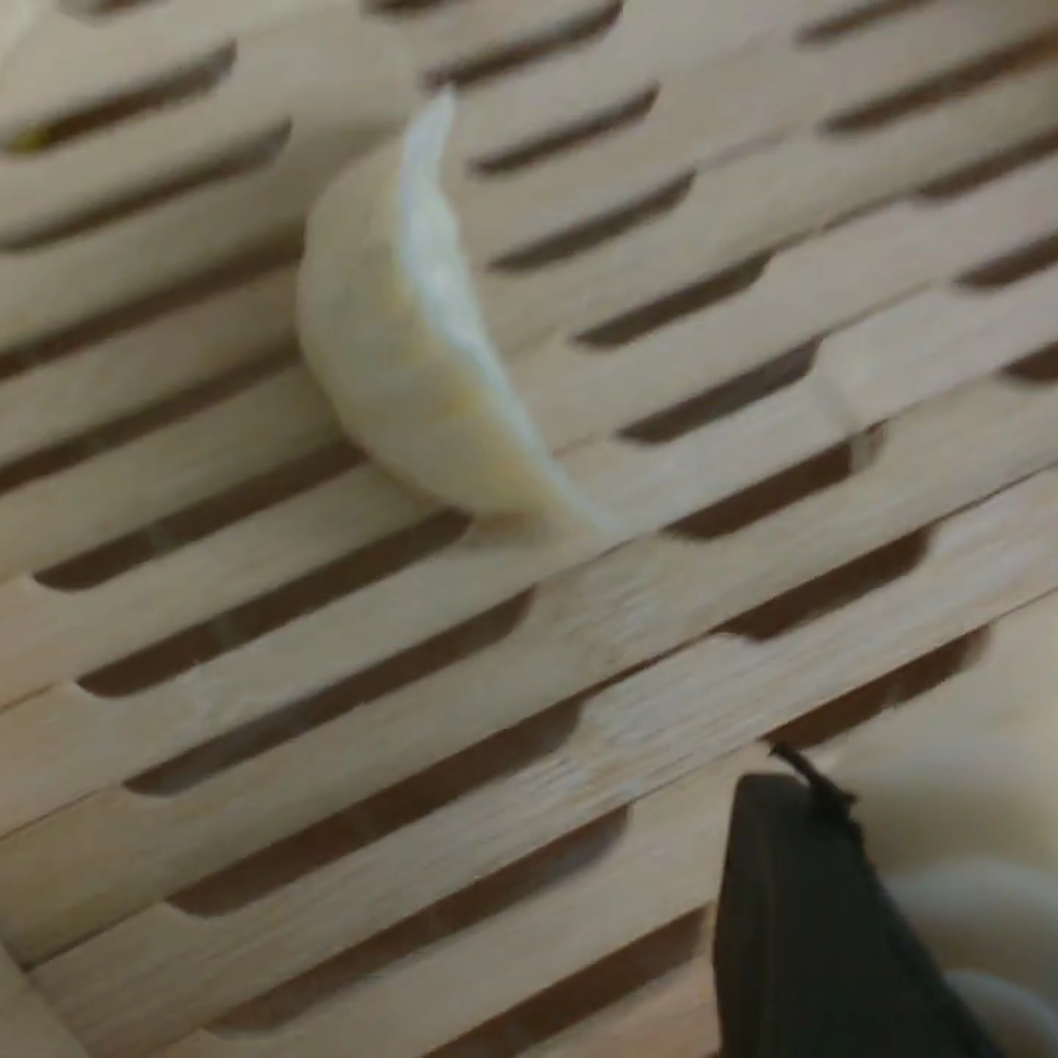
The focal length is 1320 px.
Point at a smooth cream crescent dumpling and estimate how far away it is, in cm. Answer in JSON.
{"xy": [394, 335], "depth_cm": 15.0}
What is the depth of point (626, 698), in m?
0.158
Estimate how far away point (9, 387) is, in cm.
15.9
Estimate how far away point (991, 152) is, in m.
0.176
